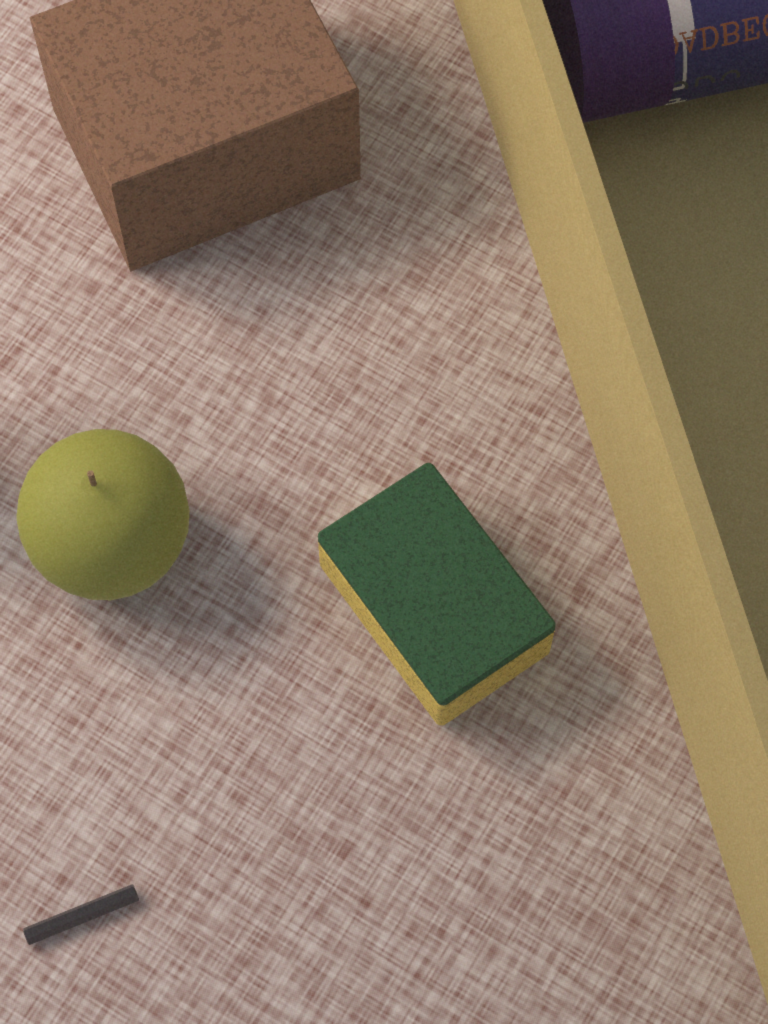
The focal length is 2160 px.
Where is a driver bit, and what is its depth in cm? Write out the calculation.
Location: (80, 914)
Endpoints: (25, 937), (136, 892)
Span in the image = sqrt((136 - 25)^2 + (937 - 892)^2) = 120 px
Real span ≈ 4.5 cm
Distance = focal length * real span / span in the image = 2160 * 4.5 / 120 = 81.0 cm
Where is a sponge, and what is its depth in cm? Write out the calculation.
Location: (435, 593)
Endpoints: (368, 500), (503, 683)
Span in the image = sqrt((503 - 368)^2 + (683 - 500)^2) = 227 px
Real span ≈ 9.0 cm
Distance = focal length * real span / span in the image = 2160 * 9.0 / 227 = 85.6 cm
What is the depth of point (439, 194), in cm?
95.1
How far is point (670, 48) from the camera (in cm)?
90.6
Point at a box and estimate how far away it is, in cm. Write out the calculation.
Location: (198, 113)
Endpoints: (71, 147), (333, 42)
Span in the image = sqrt((333 - 71)^2 + (147 - 42)^2) = 282 px
Real span ≈ 12.6 cm
Distance = focal length * real span / span in the image = 2160 * 12.6 / 282 = 96.5 cm
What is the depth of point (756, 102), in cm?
96.6
